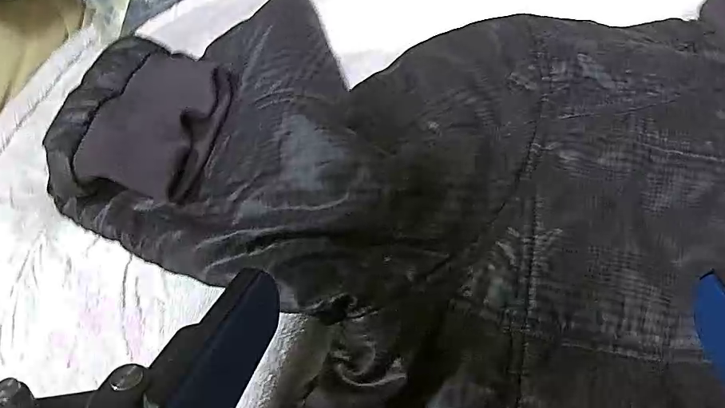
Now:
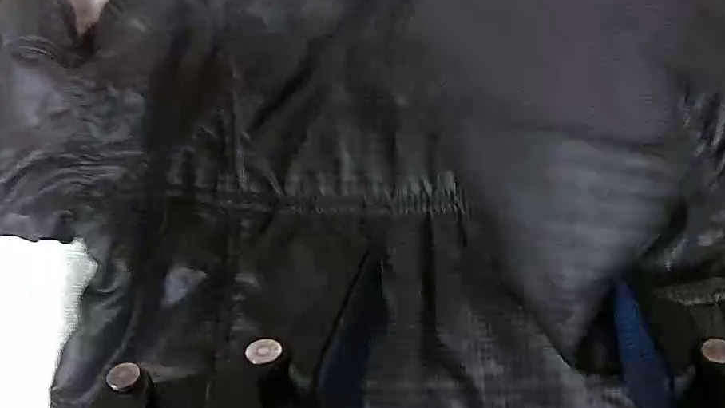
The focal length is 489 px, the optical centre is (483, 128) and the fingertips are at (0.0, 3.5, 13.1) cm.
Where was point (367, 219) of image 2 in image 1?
[650, 361]
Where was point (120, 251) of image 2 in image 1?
[402, 350]
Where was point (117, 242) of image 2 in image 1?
[401, 341]
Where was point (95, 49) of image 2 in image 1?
[373, 131]
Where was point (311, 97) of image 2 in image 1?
[604, 243]
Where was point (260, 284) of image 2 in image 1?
out of view
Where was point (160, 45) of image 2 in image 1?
[463, 153]
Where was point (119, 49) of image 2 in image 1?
[412, 142]
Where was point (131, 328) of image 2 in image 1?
out of view
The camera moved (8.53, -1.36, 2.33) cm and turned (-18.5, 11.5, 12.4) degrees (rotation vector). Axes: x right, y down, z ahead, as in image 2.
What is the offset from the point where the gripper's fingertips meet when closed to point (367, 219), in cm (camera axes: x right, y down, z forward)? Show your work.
In image 1: (650, 361)
Lens distortion: too large to triangulate
Depth: about 17.0 cm
Right of the camera: about -4.2 cm
Down from the camera: about 3.3 cm
From the fingertips = (right, down, depth) - fingertips = (-4.2, 3.3, 17.0) - (0.0, 3.5, 13.1) = (-4.2, -0.2, 3.9) cm
Between the fingers? no
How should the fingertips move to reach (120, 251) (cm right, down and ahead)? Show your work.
In image 1: (402, 350)
Lens distortion: too large to triangulate
Depth: about 14.5 cm
Right of the camera: about -13.9 cm
Down from the camera: about 4.7 cm
From the fingertips = (right, down, depth) - fingertips = (-13.9, 4.7, 14.5) - (0.0, 3.5, 13.1) = (-13.9, 1.2, 1.4) cm
Between the fingers? no
